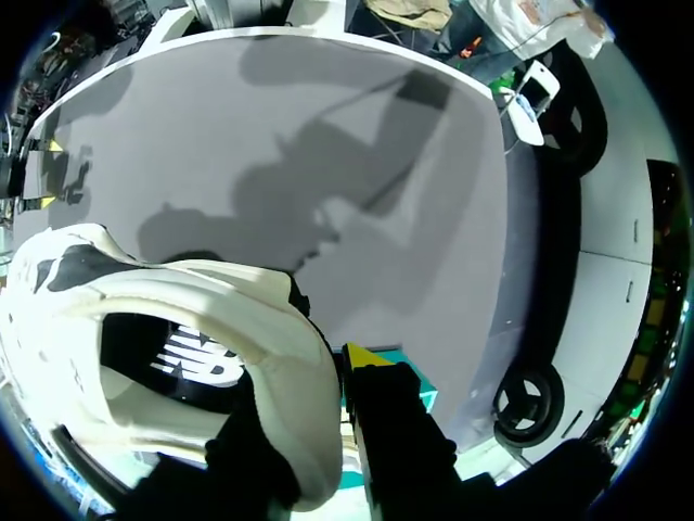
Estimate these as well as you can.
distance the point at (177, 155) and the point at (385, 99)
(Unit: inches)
15.2 inches
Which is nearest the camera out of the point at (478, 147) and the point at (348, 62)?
The point at (348, 62)
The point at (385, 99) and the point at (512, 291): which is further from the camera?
The point at (512, 291)
